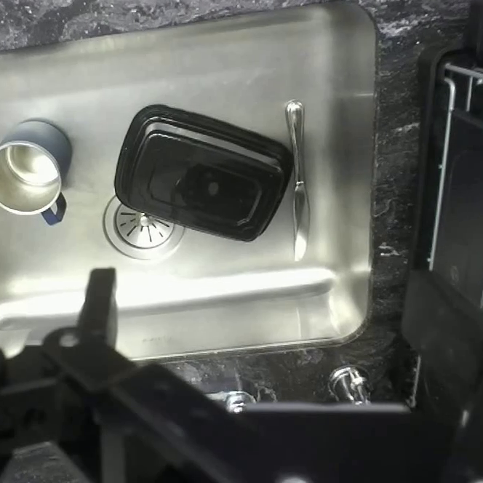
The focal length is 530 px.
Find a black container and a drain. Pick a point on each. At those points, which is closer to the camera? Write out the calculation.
Black container: at (203, 171), depth ≈ 67.5 cm
Drain: at (145, 236), depth ≈ 77.6 cm
Comparison: 67.5 < 77.6
Answer: black container
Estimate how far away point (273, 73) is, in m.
0.669
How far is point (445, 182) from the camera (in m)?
0.491
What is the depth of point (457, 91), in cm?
46.3
